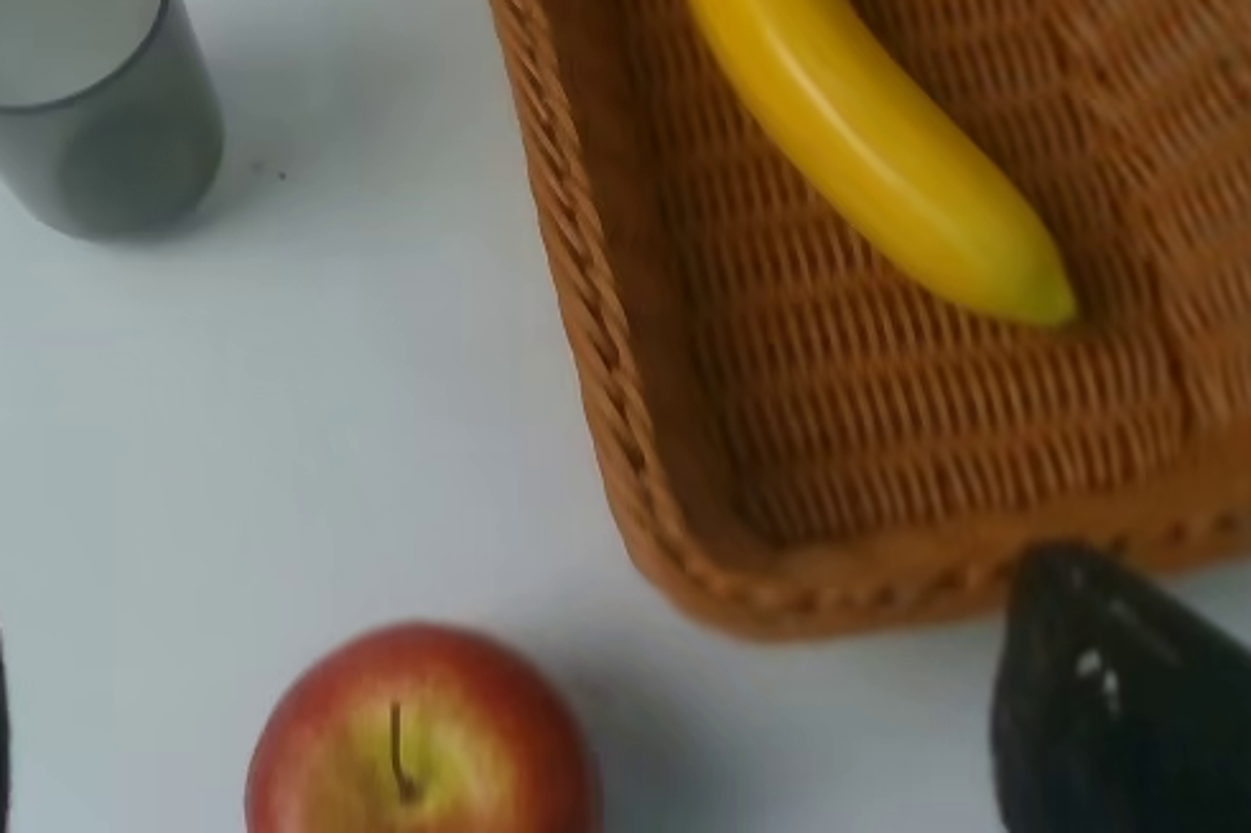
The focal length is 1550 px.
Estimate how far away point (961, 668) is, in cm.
41.4
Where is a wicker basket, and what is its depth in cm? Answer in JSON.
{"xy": [543, 121], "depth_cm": 41.7}
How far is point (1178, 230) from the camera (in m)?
0.437
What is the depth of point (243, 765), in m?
0.412
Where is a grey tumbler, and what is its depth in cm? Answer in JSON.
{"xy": [59, 57], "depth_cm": 40.2}
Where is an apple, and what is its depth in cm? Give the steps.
Pixel: (424, 737)
Edges: (266, 728), (577, 728)
Span in the image = 577 - 266 = 311 px
Physical span ≈ 7.1 cm
Depth = focal length · physical span / span in the image = 1550 · 7.1 / 311 = 35.4 cm
